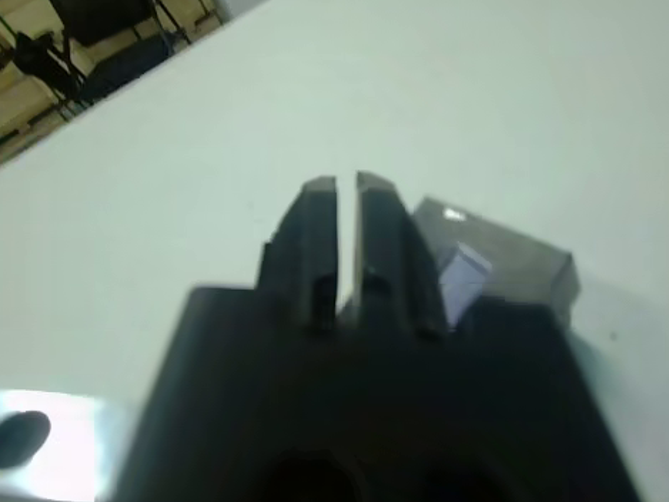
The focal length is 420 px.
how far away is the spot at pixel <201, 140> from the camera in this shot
35.6 cm
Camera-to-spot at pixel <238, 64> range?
44.6 cm
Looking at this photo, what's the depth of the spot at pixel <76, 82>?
204.1 cm
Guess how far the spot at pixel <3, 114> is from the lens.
217.9 cm
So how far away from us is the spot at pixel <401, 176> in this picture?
23.3 cm
